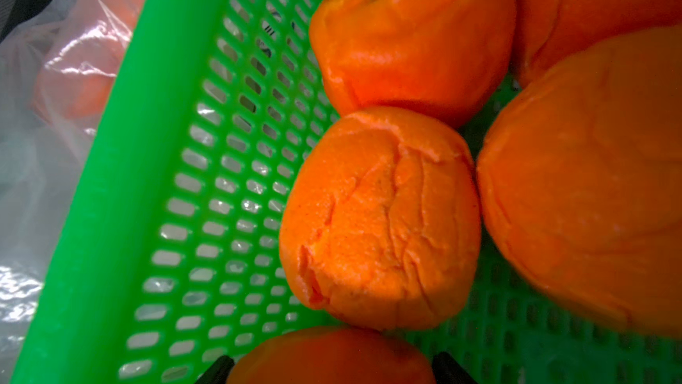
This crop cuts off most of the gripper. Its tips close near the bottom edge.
### In end-effector terms, how much left/right and up/down until the tool tip points at the green basket @ column 107, row 229?
2.5 in left, then 2.1 in up

### If I'm looking through this camera, how far away is the green basket @ column 107, row 229?
2.9 in

